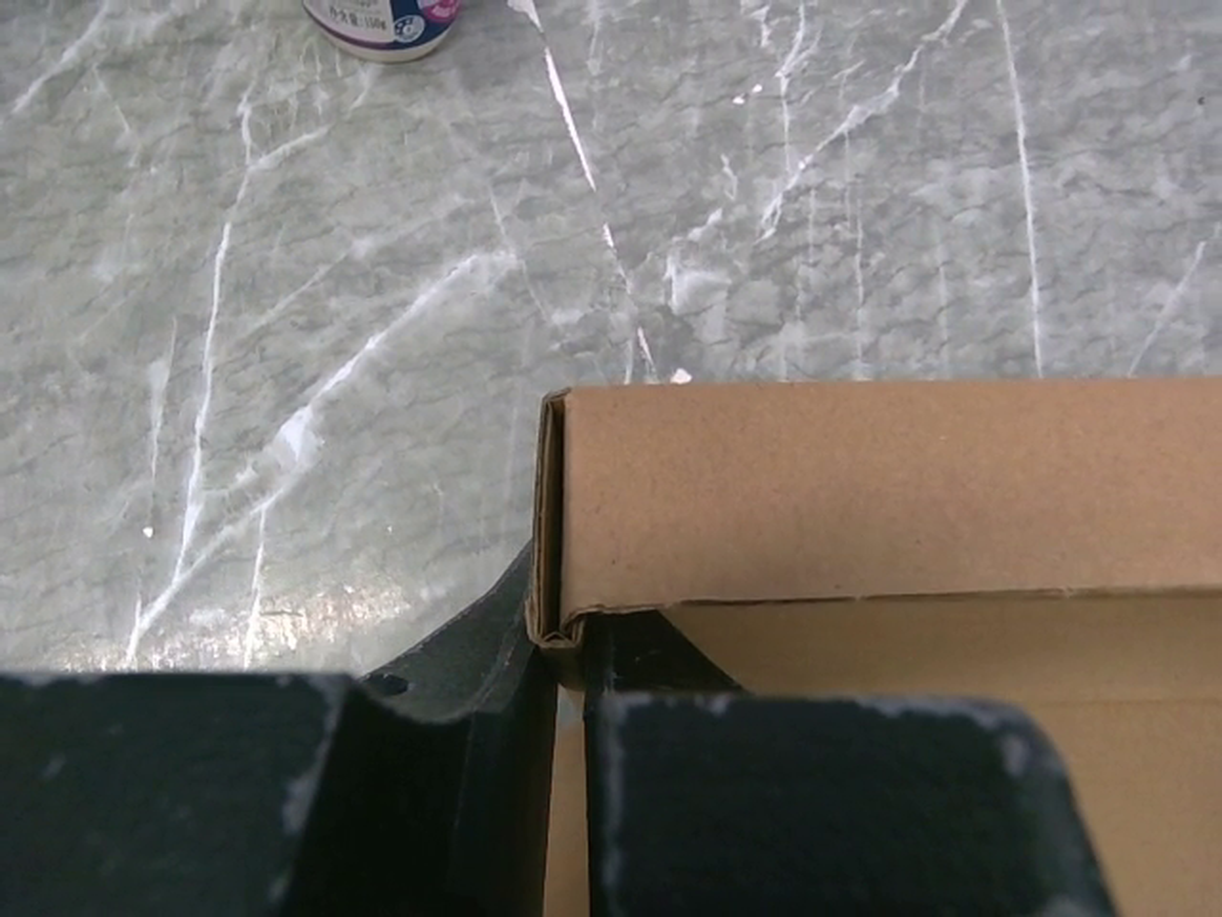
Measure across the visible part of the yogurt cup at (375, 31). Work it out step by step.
Real size ≈ 4.2 cm
Edge pixels: (323, 31), (449, 31)
Apparent size = 449 - 323 = 126 px
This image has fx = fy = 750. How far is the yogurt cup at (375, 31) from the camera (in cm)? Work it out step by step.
Distance from the camera = focal length × real size / apparent size = 750 × 4.2 / 126 = 25.0 cm
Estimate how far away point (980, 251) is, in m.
0.290
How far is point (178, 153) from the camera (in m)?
0.238
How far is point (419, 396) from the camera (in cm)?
23.1
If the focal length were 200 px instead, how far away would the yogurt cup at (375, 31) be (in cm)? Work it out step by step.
Distance from the camera = focal length × real size / apparent size = 200 × 4.2 / 126 = 6.7 cm
